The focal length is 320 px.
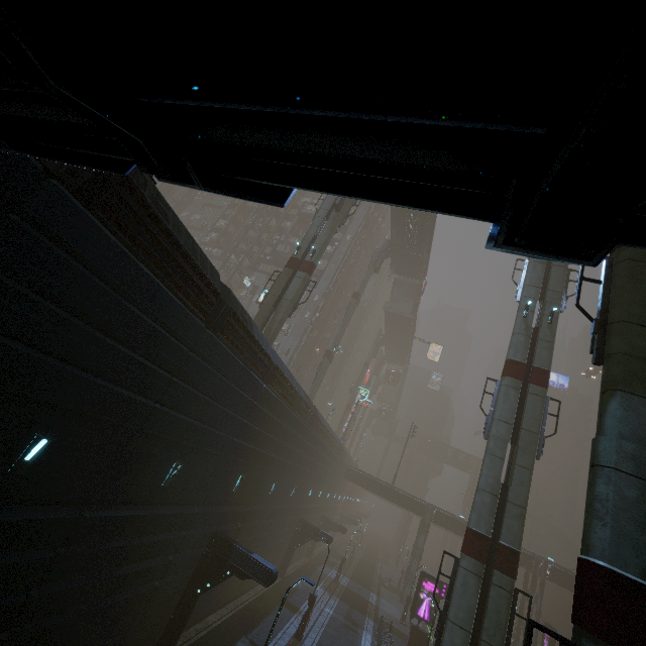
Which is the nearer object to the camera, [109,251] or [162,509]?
[109,251]

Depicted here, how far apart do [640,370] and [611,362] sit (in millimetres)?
516

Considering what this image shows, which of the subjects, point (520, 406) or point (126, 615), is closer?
point (126, 615)

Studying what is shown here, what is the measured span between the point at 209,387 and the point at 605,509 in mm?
11351

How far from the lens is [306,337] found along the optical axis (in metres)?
45.9

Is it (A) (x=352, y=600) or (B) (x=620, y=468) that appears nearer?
(B) (x=620, y=468)

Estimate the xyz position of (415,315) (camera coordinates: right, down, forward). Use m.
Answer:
(16.19, -1.33, 56.62)

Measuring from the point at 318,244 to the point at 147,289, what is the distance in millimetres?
17890

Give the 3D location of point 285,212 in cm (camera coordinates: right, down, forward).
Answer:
(-660, -1927, 5631)

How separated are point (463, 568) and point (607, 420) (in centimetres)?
1126

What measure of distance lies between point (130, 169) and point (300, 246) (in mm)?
23153

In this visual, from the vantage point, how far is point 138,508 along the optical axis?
10875 millimetres

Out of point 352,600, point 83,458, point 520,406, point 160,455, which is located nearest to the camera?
point 83,458

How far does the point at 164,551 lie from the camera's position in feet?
41.0

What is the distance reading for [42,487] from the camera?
25.1ft

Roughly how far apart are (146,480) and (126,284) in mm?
6982

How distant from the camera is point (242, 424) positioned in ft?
50.0

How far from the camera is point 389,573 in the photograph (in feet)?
180

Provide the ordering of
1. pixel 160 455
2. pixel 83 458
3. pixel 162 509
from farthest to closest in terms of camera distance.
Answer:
pixel 162 509, pixel 160 455, pixel 83 458

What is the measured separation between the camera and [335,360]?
67.9 metres

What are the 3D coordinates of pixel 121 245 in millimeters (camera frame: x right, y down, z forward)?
(-4661, -1787, 7477)

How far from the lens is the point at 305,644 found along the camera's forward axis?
20.6 m

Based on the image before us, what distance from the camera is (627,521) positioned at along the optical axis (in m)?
6.08
